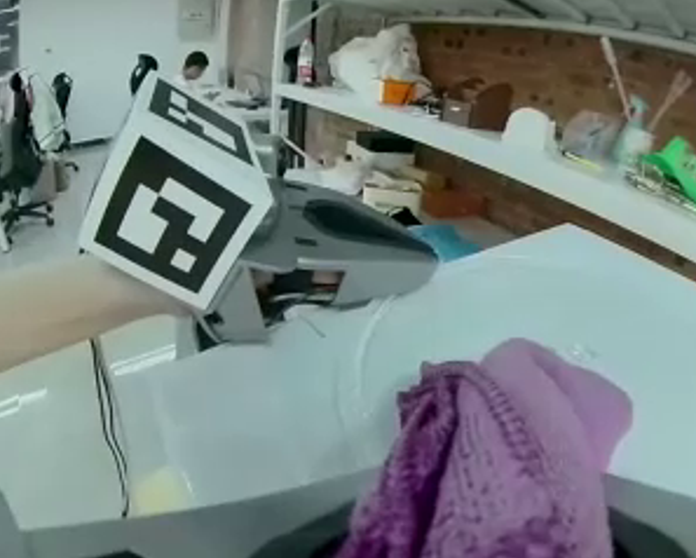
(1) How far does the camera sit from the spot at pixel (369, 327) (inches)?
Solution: 8.5 inches.
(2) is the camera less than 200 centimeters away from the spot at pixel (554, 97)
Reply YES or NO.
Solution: YES.
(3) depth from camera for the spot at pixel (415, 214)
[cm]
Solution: 128.2 centimeters.
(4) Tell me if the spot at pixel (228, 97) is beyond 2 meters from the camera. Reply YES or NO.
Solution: YES.
